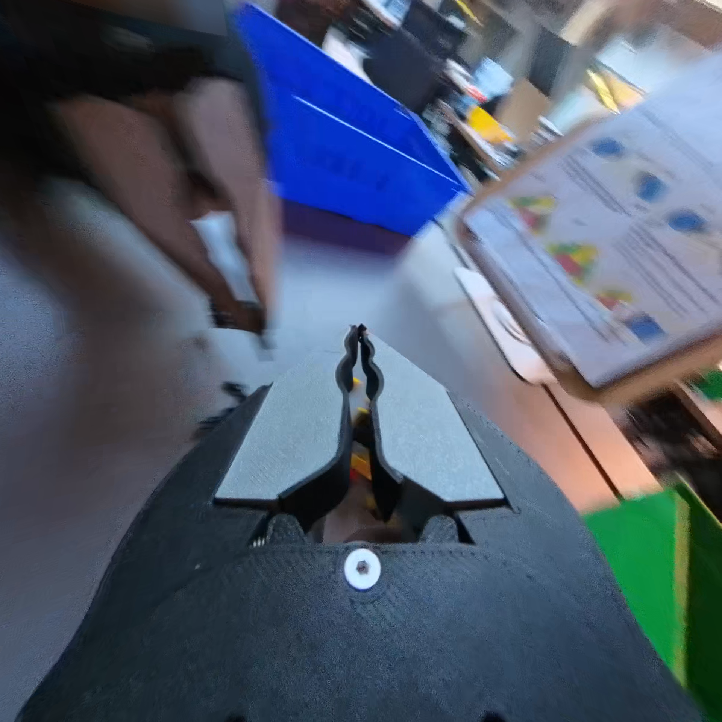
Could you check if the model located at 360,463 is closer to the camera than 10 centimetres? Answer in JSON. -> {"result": false}
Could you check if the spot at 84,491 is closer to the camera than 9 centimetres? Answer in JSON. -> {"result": false}
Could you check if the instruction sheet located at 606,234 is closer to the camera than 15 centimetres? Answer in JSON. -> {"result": false}
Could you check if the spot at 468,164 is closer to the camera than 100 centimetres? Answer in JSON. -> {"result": false}
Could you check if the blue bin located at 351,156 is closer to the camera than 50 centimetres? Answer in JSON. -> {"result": true}
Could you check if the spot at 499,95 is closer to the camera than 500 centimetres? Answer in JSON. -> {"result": true}
